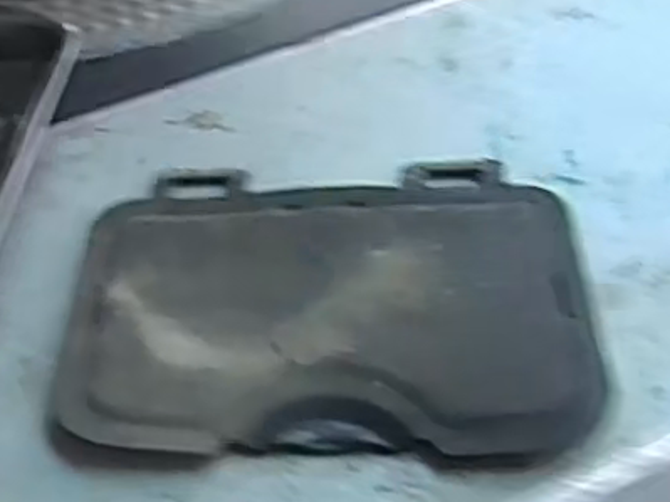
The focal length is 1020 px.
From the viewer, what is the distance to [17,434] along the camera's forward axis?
27.3 cm

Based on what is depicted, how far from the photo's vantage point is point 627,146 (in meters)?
0.350

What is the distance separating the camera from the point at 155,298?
0.295 metres

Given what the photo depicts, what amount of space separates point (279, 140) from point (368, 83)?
0.044 meters

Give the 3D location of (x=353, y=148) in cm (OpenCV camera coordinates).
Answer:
(0.6, -3.5, 35.0)

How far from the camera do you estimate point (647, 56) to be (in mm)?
384

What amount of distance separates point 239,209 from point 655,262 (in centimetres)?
12.8

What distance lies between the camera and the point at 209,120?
364 mm

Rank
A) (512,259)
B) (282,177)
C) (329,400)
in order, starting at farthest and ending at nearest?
1. (282,177)
2. (512,259)
3. (329,400)

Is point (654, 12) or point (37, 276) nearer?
point (37, 276)

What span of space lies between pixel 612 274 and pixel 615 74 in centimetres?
10.2

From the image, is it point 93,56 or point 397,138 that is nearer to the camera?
point 397,138

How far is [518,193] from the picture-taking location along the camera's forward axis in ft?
1.066

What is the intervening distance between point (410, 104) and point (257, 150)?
2.30 inches

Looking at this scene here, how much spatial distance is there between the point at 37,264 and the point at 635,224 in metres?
0.187

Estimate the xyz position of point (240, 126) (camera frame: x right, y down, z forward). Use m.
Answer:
(-0.033, -0.044, 0.360)

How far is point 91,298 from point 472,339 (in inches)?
4.29

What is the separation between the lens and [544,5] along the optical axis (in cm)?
40.8

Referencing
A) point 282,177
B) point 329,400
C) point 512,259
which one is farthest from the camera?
point 282,177

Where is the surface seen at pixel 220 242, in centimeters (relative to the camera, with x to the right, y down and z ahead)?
(-3.5, -0.3, 31.0)

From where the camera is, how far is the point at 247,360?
28.0 cm

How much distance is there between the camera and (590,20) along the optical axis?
40.0 cm

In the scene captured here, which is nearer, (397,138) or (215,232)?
(215,232)
